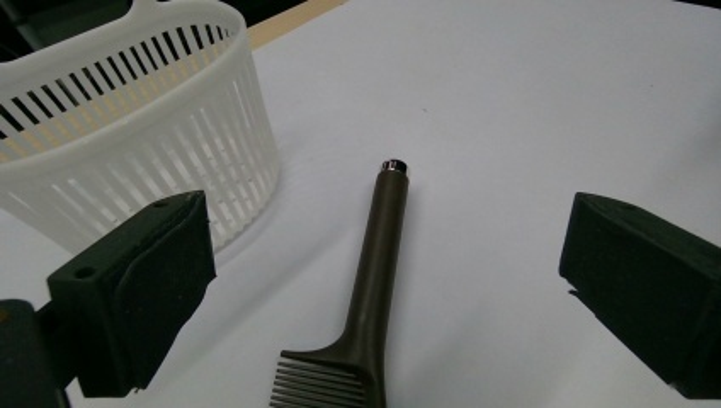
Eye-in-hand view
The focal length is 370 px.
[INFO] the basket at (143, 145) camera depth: 138 millimeters.
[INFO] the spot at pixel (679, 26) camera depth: 329 millimeters.
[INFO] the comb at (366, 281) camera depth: 168 millimeters.
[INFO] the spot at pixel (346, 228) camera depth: 207 millimeters.
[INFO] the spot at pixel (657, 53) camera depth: 303 millimeters.
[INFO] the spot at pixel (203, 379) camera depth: 159 millimeters.
